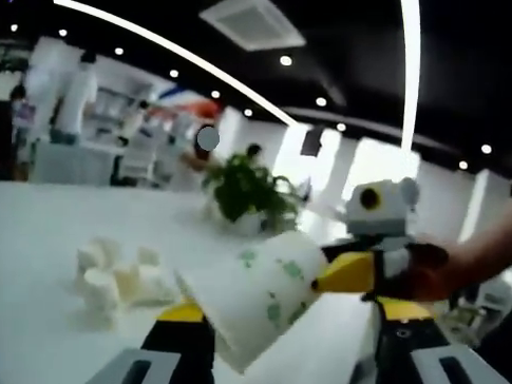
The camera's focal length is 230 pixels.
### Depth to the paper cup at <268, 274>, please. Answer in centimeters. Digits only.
12.3

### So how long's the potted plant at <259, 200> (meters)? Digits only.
0.413

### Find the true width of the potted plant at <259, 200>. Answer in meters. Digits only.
0.257

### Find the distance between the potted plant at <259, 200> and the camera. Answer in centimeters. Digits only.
83.2

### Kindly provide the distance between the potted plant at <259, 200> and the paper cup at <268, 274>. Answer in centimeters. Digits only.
71.8

